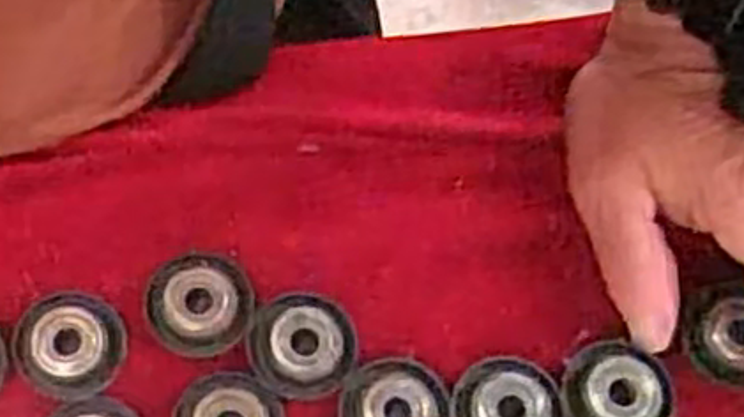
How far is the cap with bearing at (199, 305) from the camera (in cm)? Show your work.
Edge pixels: (145, 305), (253, 305)
Physical size ~ 3.2 cm
Size in the image = 253 - 145 = 108 px
Focal length ~ 1140 px
Distance = focal length * physical size / size in the image = 1140 * 3.2 / 108 = 33.8 cm
